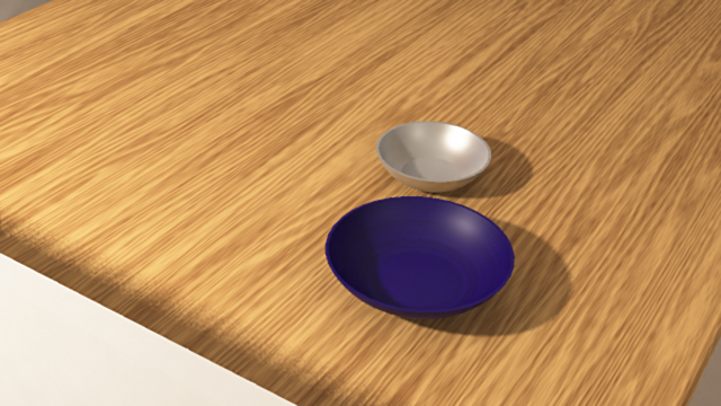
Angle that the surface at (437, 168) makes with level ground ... 0 deg
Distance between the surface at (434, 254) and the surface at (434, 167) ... 15 cm
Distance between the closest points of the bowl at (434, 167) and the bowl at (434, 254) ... 4 cm
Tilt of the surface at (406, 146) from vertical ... 43 deg
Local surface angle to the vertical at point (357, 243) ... 49 deg
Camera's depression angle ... 35 deg
